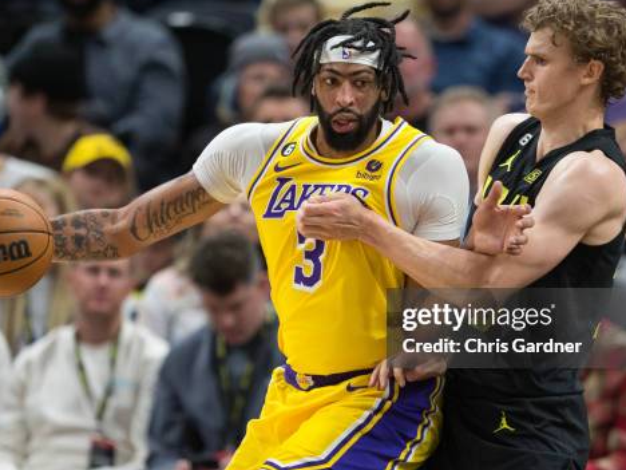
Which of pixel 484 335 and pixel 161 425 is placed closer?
pixel 484 335

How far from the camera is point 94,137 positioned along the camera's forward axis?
56.9 ft

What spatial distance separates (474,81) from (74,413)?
564cm

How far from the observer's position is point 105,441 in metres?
14.6

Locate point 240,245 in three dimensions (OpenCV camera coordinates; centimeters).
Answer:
(-39, 6, 1422)

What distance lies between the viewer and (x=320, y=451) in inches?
387

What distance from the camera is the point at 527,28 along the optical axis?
413 inches

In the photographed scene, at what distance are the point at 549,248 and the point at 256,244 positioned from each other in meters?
6.16

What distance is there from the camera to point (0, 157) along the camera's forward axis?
1730 centimetres

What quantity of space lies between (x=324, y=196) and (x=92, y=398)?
5.19m

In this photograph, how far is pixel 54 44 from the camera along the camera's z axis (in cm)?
1861

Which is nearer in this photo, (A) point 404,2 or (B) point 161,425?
(B) point 161,425

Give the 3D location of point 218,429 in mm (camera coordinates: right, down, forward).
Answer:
(-502, 1033, 14115)

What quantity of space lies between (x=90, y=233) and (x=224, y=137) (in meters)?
0.83

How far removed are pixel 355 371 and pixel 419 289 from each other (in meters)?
0.40

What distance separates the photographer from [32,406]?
14720mm

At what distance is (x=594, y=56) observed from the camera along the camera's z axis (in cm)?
1015

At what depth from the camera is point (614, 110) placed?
1814 cm

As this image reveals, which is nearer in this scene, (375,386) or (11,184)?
(375,386)

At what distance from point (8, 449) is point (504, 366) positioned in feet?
16.7

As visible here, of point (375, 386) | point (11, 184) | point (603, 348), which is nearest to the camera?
point (375, 386)

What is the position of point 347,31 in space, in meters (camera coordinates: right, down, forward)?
(0.13, -0.78, 10.21)

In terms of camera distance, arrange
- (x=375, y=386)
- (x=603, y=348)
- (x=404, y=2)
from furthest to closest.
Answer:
(x=404, y=2) → (x=603, y=348) → (x=375, y=386)
